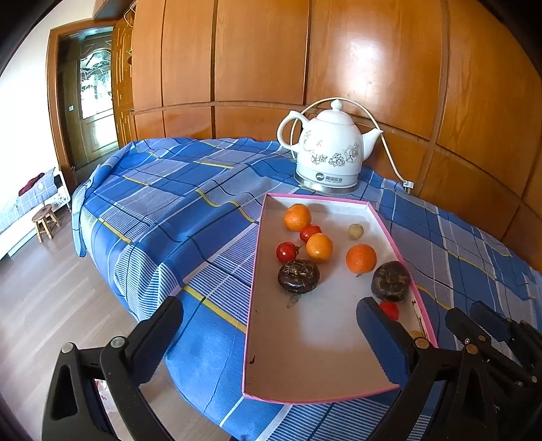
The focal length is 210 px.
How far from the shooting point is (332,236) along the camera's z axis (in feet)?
1.01

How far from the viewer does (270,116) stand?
0.62 m

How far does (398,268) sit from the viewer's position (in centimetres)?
21.5

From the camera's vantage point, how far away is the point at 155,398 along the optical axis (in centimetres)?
48.8

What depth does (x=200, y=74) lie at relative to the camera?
0.62 m

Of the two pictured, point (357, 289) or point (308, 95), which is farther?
point (308, 95)

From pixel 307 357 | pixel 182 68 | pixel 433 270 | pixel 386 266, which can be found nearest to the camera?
pixel 307 357

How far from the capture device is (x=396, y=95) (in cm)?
37.8

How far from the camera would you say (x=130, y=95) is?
144.7cm

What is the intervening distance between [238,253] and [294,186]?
0.23m

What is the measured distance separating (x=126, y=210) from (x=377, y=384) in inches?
19.30

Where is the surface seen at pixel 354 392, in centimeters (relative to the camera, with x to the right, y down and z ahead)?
(7.7, 14.1, 13.7)

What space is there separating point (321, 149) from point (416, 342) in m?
0.39

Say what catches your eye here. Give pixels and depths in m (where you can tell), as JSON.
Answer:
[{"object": "small stool", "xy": [44, 221]}, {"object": "white flowered electric kettle", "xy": [328, 153], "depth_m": 0.380}, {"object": "small pale round fruit", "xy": [356, 231], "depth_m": 0.296}, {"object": "pink-rimmed white tray", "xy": [325, 353], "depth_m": 0.172}, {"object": "wooden floor", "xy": [44, 299]}]

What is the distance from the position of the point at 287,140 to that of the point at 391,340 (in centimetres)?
66.8

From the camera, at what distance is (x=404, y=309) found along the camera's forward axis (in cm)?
19.8

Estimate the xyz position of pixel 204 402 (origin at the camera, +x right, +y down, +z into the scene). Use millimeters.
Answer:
(-65, 166, 152)

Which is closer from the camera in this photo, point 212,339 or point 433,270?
point 212,339
